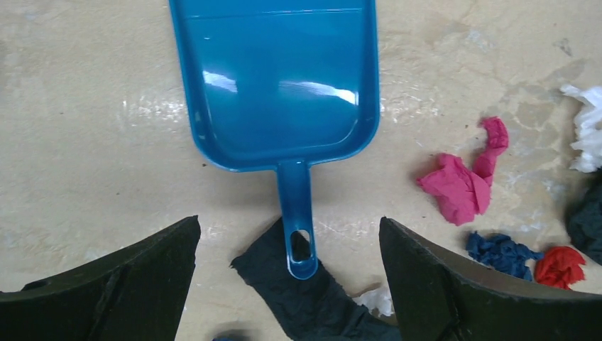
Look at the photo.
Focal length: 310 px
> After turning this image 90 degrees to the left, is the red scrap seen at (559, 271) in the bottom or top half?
top
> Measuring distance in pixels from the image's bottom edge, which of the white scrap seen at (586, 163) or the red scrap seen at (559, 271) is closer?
the red scrap
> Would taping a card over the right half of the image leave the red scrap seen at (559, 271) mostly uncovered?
no
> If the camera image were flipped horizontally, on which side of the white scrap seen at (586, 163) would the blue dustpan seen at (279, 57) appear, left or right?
right
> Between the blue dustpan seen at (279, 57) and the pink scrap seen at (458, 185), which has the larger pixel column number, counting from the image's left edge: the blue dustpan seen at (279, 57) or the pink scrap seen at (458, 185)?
the pink scrap
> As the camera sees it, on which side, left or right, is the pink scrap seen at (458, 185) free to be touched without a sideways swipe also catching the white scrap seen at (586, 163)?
left
